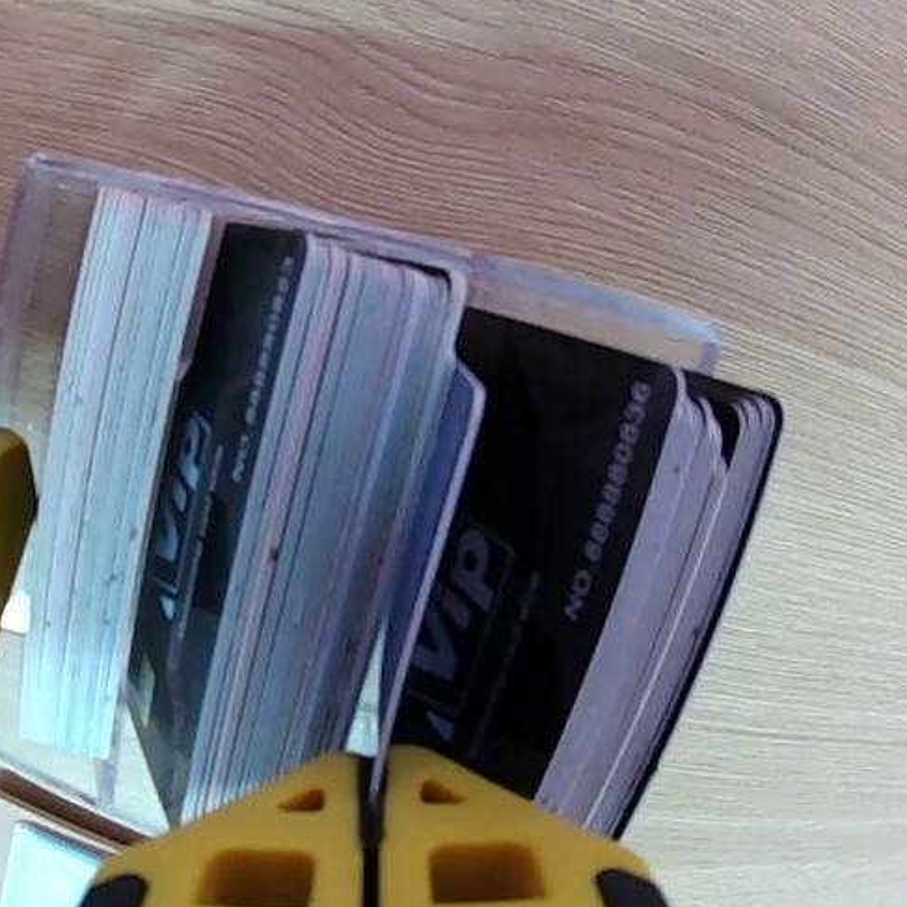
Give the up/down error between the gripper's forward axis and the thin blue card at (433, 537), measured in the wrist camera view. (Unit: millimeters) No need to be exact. 33 millimeters up.
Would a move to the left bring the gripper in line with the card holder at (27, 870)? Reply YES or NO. YES.
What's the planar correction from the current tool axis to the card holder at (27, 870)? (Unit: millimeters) 94 millimeters left / 108 millimeters down.
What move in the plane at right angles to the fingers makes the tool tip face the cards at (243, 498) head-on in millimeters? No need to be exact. 16 millimeters left / 33 millimeters up.
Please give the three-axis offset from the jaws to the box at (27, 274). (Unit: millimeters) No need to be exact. 72 millimeters left / 37 millimeters up / 89 millimeters forward.
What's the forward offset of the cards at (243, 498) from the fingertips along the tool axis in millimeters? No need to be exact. Roughly 17 millimeters.
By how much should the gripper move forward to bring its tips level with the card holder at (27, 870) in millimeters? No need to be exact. Roughly 32 millimeters.
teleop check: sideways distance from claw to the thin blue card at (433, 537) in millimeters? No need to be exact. 5 millimeters right.
